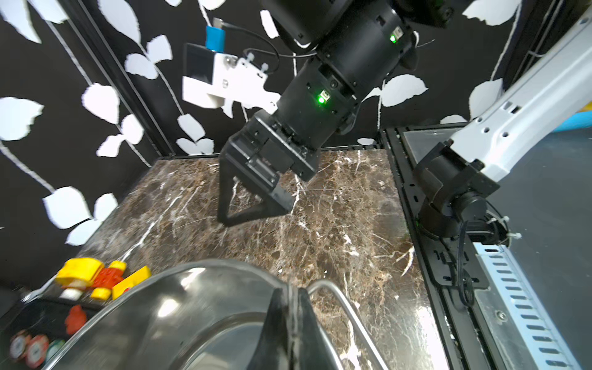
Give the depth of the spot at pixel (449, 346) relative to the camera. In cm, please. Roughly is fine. 26 cm
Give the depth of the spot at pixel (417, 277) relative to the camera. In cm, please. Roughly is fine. 32 cm
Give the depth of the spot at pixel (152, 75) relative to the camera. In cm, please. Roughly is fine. 59 cm
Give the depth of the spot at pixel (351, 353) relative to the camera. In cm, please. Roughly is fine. 27 cm
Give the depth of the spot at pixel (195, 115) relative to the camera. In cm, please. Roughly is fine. 66 cm
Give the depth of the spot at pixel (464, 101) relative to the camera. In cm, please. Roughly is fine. 53 cm
